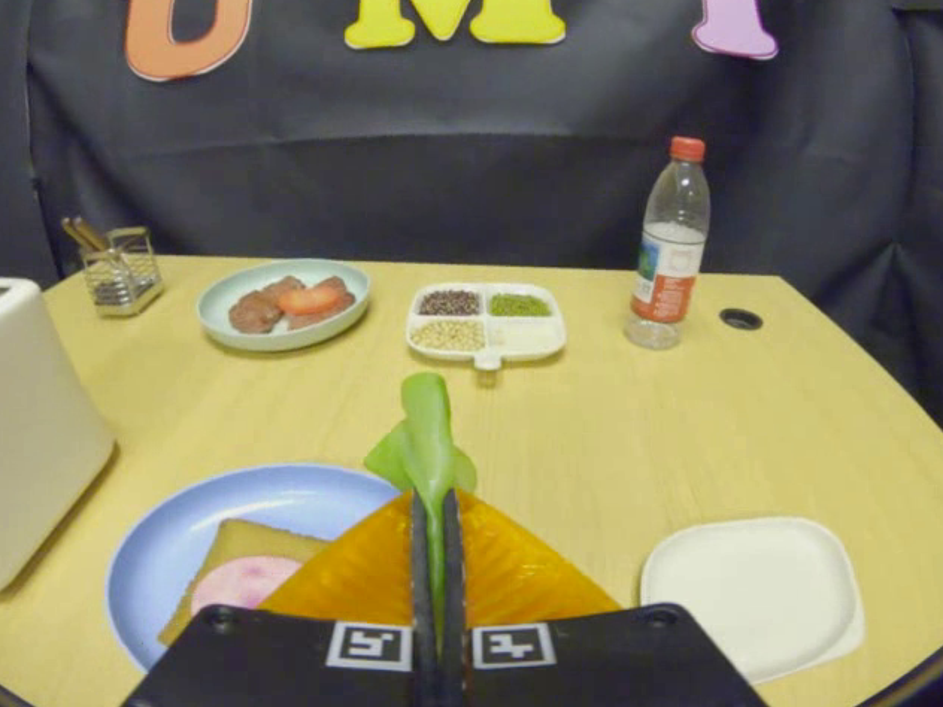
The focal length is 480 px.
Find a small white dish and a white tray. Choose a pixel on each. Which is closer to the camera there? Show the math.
Small white dish: pixel (760, 577), depth ≈ 17.6 cm
White tray: pixel (521, 334), depth ≈ 46.7 cm
Compare the depths: 17.6 < 46.7
Closer to the camera: small white dish
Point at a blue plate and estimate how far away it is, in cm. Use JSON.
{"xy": [309, 498], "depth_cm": 25.7}
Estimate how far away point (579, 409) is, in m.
0.372
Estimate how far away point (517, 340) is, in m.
0.458
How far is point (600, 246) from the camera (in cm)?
79.1
